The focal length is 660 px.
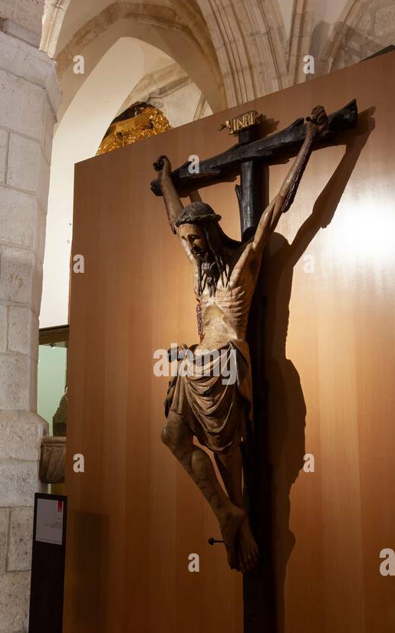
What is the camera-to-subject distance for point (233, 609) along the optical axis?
91.4 inches

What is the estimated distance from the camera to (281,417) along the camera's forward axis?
2340 mm

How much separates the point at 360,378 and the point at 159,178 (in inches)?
47.7

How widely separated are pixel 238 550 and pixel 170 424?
483mm

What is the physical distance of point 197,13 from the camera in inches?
395

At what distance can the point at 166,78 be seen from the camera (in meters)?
12.3

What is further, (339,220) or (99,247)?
(99,247)

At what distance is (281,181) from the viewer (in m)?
2.55

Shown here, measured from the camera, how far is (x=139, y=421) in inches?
109

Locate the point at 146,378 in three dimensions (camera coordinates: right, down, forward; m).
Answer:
(-0.22, 0.27, 2.80)

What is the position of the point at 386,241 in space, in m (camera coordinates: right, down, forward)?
(0.61, -0.24, 2.22)

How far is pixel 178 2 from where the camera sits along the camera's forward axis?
9.96 metres

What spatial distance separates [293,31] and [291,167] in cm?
695

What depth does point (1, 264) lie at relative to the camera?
183 inches

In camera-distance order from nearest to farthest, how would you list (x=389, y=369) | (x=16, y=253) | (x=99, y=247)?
(x=389, y=369) → (x=99, y=247) → (x=16, y=253)

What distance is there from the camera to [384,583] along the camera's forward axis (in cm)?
197

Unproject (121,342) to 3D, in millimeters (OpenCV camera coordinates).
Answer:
(-336, 120, 2943)

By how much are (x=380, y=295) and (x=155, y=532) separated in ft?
4.21

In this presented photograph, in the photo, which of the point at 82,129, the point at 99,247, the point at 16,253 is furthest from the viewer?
the point at 82,129

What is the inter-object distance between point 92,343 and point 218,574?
1214 millimetres

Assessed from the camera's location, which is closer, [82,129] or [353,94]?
[353,94]

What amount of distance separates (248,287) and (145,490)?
973 millimetres
